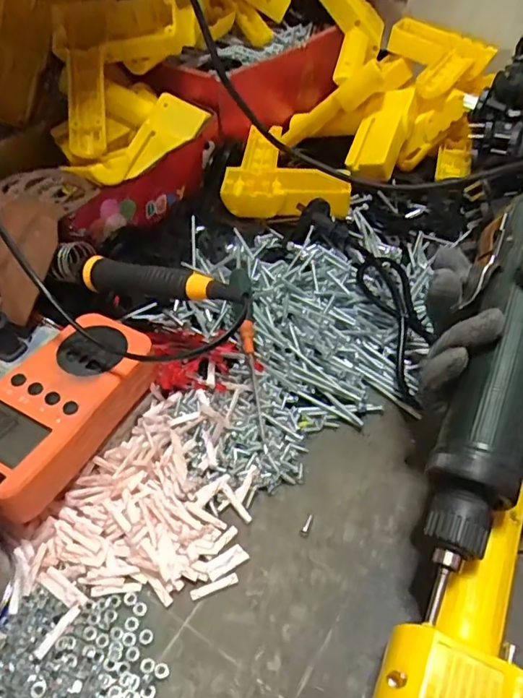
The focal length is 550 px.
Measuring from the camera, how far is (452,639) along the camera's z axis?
0.23m

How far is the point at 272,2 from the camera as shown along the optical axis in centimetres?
61.1

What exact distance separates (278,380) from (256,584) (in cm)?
14.0

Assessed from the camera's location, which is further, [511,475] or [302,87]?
[302,87]

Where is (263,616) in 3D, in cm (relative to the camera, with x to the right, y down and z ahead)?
(0.1, 14.3, 29.3)

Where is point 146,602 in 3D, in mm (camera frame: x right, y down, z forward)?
(-62, 136, 295)

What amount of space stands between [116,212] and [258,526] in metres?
0.28

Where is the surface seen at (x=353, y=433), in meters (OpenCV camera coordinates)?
(0.063, 0.057, 0.375)

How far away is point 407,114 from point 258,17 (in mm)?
209

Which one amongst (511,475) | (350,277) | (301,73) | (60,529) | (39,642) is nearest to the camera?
(511,475)

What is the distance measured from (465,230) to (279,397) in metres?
0.25

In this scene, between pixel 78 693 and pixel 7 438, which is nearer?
pixel 78 693

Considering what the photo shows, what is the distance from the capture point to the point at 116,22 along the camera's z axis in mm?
517

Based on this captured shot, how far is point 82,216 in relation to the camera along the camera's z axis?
0.43 m

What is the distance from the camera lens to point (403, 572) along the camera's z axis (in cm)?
30.9

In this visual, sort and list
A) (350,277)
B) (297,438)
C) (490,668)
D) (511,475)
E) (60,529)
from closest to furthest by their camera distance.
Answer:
1. (490,668)
2. (511,475)
3. (60,529)
4. (297,438)
5. (350,277)

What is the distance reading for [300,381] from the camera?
392mm

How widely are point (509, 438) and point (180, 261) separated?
31.0 centimetres

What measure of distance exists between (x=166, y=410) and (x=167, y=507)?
0.220ft

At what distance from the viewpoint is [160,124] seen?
501mm

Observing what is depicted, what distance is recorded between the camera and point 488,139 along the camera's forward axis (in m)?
0.52

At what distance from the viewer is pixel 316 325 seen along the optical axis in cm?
41.0
